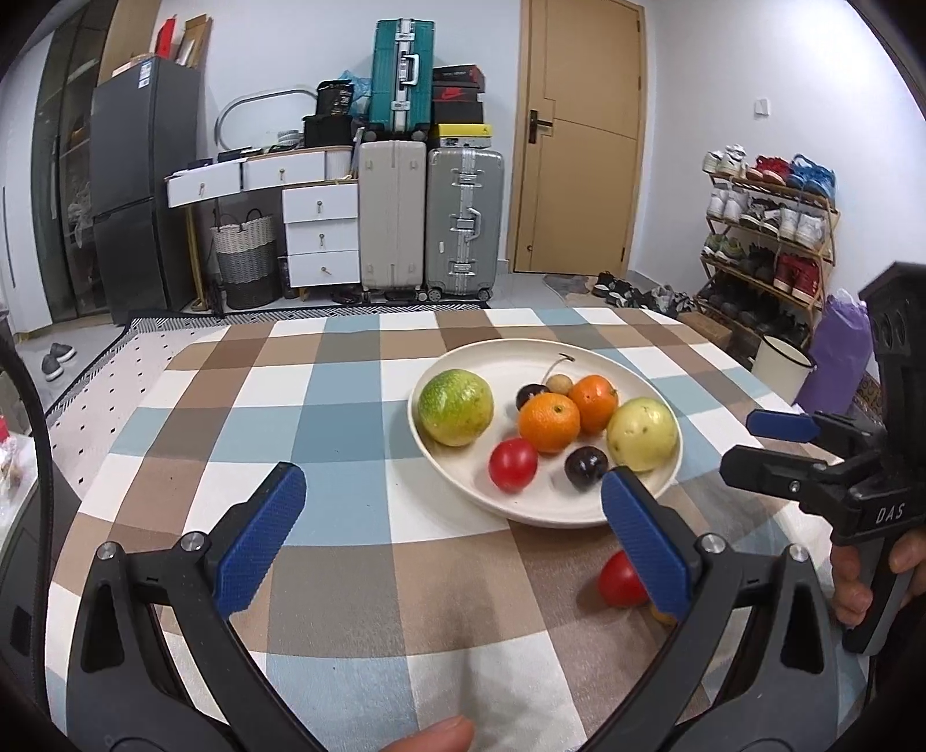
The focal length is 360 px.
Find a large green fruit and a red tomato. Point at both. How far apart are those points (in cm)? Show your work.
Large green fruit: pixel (455, 403), depth ~ 20.7 cm
Red tomato: pixel (513, 463), depth ~ 19.1 cm
Gap in the image plane ~ 4.6 cm
Depth gap = 20.7 - 19.1 = 1.6 cm
Straight-line distance = sqrt(gap in the image plane**2 + depth gap**2) = sqrt(4.6**2 + 1.6**2) = 4.9 cm
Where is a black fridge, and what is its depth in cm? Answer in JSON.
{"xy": [155, 254], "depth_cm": 130.0}
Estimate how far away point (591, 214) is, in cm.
210.1
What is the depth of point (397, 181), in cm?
141.3
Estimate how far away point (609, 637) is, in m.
0.120
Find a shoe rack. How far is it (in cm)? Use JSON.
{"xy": [718, 265], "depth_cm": 127.4}
